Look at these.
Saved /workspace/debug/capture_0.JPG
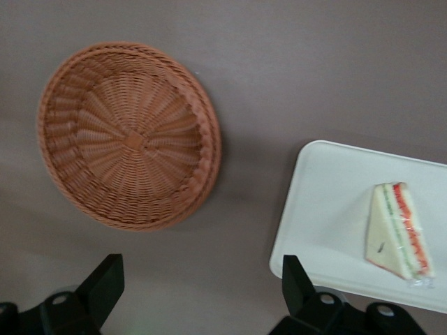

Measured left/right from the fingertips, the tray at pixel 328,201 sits 19 cm right.
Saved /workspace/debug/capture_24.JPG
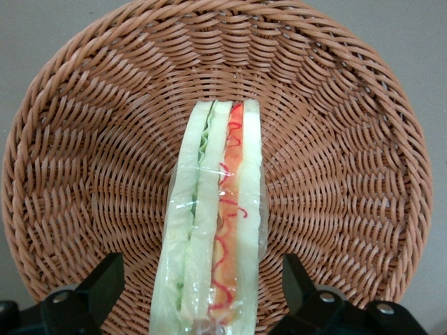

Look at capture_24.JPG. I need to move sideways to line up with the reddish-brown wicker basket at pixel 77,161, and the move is 10 cm left.
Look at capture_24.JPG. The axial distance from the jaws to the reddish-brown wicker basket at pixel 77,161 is 6 cm.
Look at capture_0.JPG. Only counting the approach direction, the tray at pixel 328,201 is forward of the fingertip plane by 29 cm.
